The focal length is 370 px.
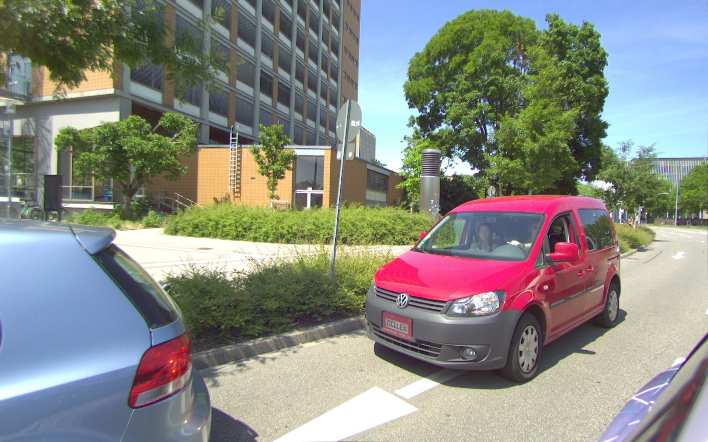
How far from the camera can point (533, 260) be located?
3610 mm

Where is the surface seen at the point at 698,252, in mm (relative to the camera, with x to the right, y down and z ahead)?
(16549, 1639, 17360)

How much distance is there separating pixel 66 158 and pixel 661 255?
33.9 m

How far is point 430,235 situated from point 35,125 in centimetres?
3022

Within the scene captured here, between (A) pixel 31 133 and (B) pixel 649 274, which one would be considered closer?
(B) pixel 649 274

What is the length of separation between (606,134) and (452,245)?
29.9 m

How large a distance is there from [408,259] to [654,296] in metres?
6.23

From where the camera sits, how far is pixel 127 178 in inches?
971

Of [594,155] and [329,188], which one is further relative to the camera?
[594,155]

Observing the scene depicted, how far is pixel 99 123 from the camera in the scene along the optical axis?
64.5 feet

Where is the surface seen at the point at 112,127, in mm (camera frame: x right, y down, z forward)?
(-12723, -4617, 19653)

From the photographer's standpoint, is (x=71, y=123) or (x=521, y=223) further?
(x=71, y=123)

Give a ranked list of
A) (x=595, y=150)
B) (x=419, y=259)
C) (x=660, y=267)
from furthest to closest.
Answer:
(x=595, y=150), (x=660, y=267), (x=419, y=259)

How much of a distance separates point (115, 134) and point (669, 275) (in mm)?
24477

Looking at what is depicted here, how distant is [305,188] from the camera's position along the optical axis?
25.1 metres

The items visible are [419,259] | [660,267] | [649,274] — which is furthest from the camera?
[660,267]

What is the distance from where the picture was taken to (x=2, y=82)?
13.3 feet

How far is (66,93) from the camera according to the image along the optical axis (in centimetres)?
413

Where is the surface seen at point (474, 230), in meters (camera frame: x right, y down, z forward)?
(1.87, 0.19, 5.48)

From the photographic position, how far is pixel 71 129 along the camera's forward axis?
1922 cm

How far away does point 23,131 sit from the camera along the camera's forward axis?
25.0 metres

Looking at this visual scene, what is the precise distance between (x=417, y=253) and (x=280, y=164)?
13.1m

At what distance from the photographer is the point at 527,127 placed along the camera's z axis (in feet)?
34.5
